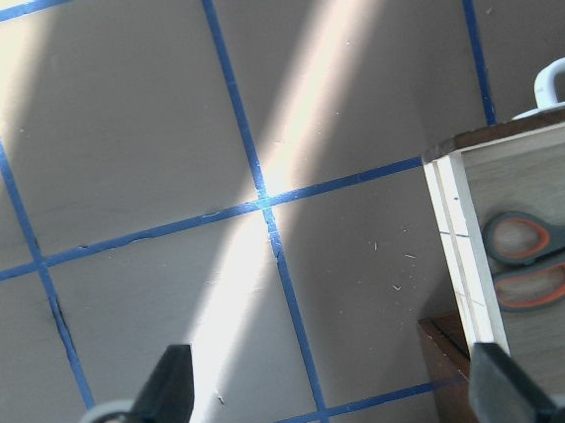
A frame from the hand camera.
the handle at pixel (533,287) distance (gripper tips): 25 centimetres
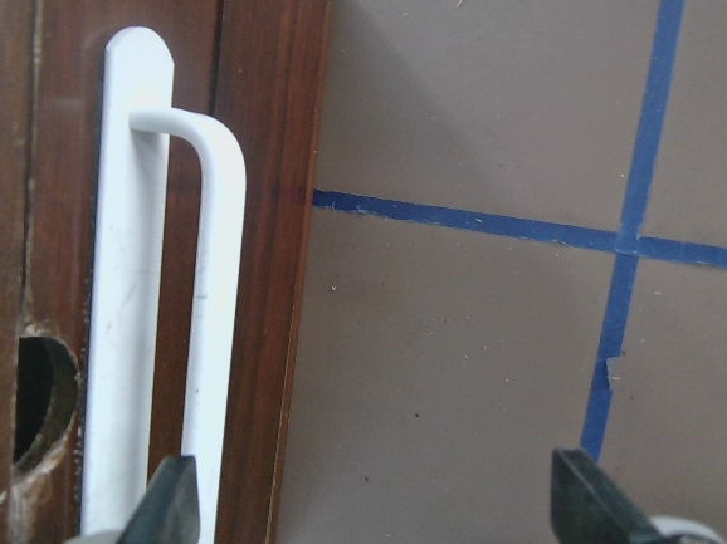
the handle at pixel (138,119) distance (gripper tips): 11 centimetres
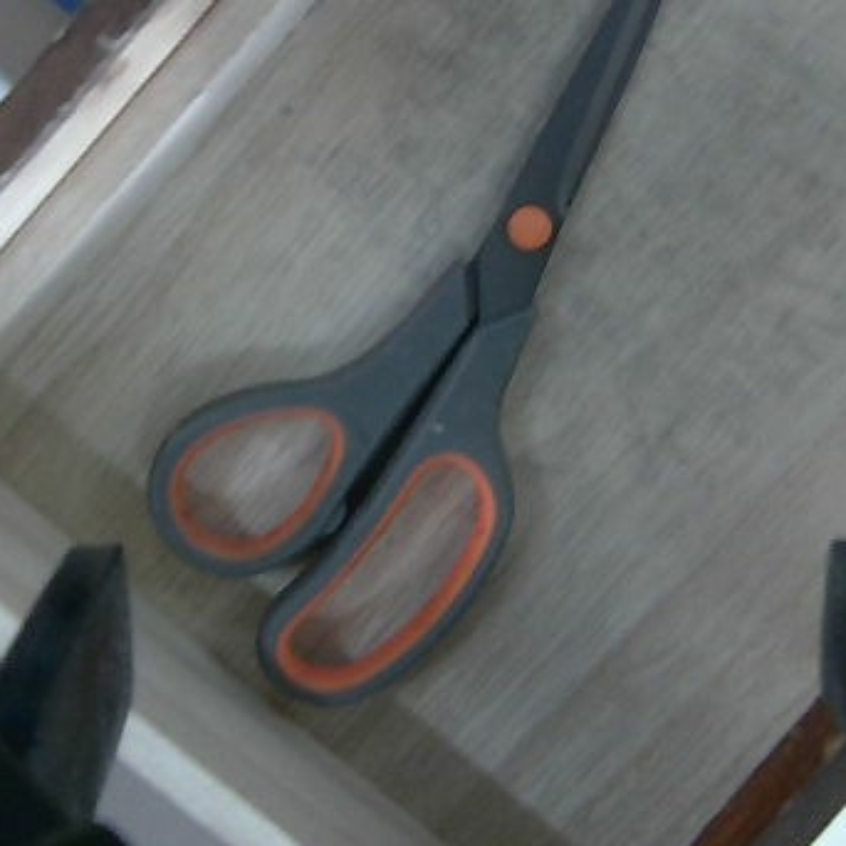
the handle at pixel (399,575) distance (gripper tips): 11 centimetres
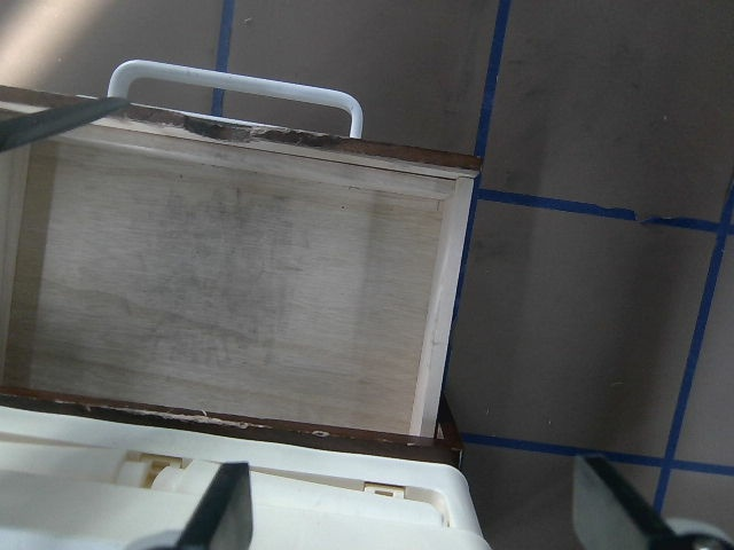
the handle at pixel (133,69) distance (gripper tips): 30 centimetres
